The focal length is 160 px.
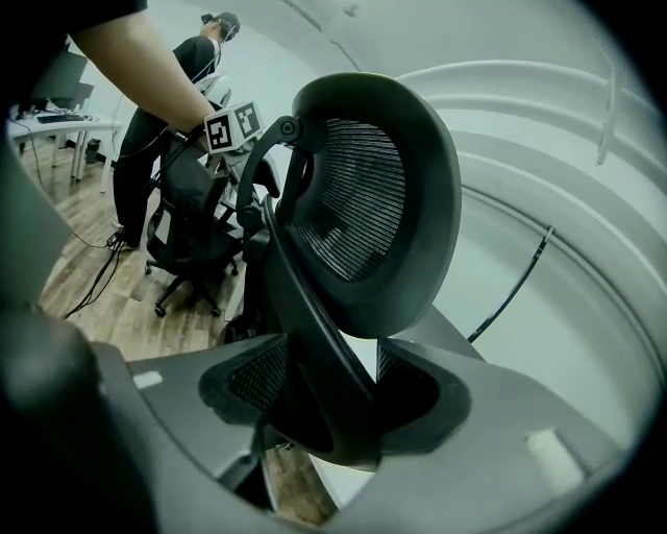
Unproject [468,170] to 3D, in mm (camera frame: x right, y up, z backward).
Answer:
(826, 578, -708)

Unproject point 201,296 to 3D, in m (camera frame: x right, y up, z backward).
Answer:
(-0.983, -0.241, -0.950)

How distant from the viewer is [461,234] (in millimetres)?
808

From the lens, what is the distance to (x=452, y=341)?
54.0 centimetres

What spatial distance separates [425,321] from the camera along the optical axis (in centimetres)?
61.9

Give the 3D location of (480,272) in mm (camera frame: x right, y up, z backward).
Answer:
(805, -47, -679)

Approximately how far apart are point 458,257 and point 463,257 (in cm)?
3.1

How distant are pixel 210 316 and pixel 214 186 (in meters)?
0.875

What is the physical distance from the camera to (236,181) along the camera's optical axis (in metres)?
0.236

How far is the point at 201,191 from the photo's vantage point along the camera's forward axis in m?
0.485

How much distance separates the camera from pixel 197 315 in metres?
0.832

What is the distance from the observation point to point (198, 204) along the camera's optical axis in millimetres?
521

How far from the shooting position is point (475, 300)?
0.664 m

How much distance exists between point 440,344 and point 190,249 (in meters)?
1.217

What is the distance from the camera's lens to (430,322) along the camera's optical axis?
607 millimetres
